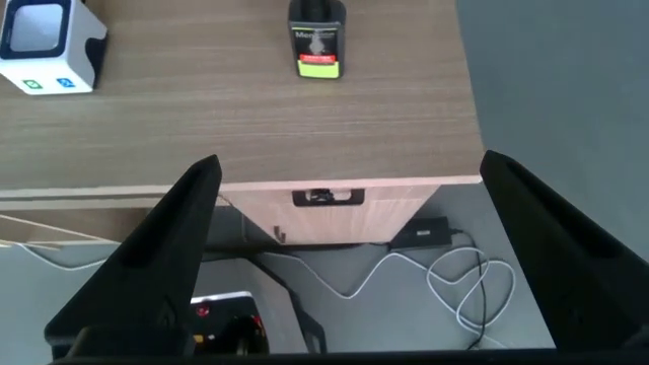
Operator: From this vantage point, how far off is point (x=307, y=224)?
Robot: 71.3cm
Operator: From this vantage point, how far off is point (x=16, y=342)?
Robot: 101.6cm
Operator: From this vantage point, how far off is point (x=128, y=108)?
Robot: 44.7cm
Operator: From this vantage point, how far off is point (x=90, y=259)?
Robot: 109.3cm
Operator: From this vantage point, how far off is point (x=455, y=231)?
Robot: 110.1cm
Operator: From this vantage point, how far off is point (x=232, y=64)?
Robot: 46.7cm
